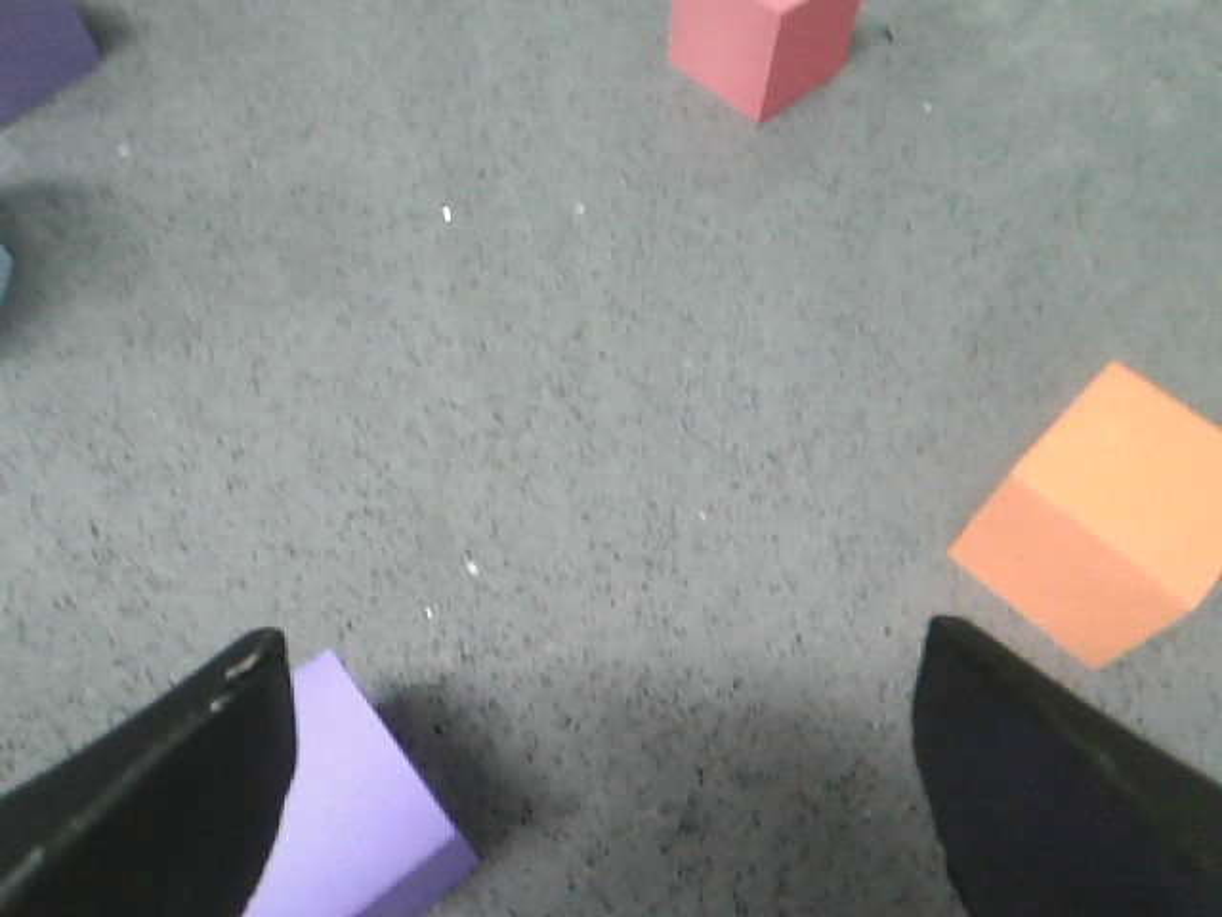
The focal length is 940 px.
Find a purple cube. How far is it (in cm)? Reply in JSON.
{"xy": [48, 48], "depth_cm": 42.7}
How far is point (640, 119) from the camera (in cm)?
44.2
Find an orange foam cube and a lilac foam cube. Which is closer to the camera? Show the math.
Orange foam cube: at (1096, 539), depth ≈ 27.0 cm
Lilac foam cube: at (367, 841), depth ≈ 22.7 cm
Comparison: 22.7 < 27.0
Answer: lilac foam cube
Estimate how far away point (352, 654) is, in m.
0.311
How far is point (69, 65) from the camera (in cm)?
43.9
